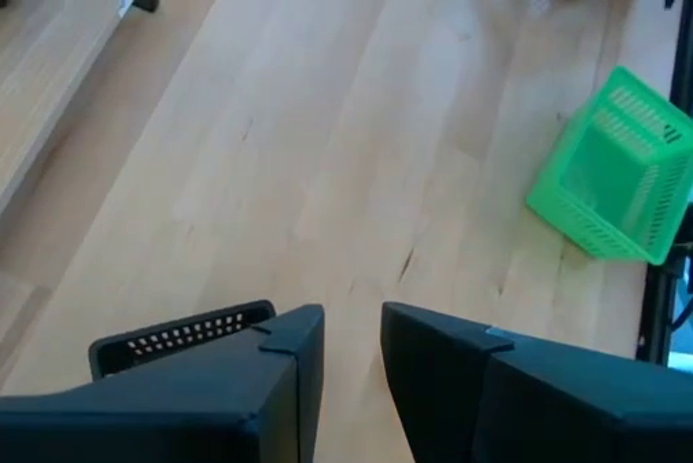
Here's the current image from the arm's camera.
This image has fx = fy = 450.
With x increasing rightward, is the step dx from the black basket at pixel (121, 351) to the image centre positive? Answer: yes
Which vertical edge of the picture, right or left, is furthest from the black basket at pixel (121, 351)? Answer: right
